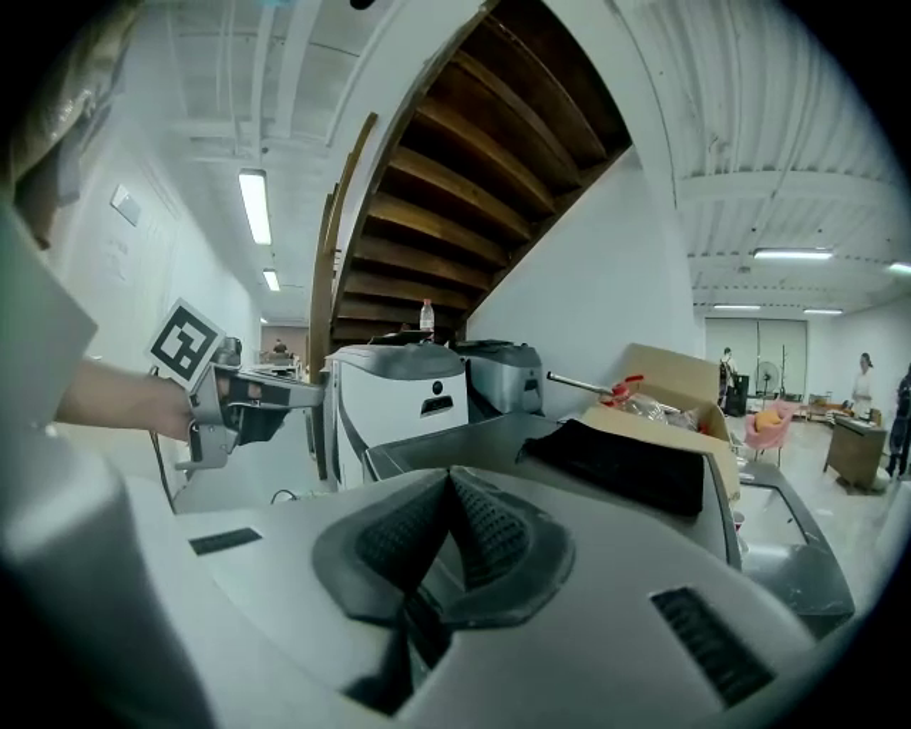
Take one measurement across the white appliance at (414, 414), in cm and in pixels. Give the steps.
Actual size ≈ 55.9 cm
Edge pixels: (333, 417), (467, 413)
Size in the image = sqrt((467 - 333)^2 + (417 - 413)^2) = 134 px
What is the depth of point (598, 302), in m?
1.248
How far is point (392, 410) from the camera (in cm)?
69.5
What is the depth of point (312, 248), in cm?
249.2
